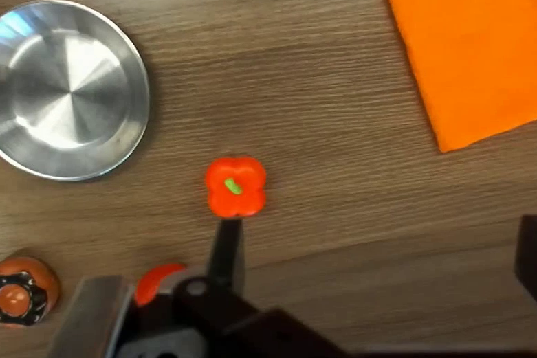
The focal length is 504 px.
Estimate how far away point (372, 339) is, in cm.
47.5
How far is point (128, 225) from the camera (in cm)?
43.8
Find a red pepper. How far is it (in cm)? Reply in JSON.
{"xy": [236, 189], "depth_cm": 36.6}
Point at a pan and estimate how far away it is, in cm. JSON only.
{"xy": [59, 90], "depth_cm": 40.3}
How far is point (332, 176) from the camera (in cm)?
43.6
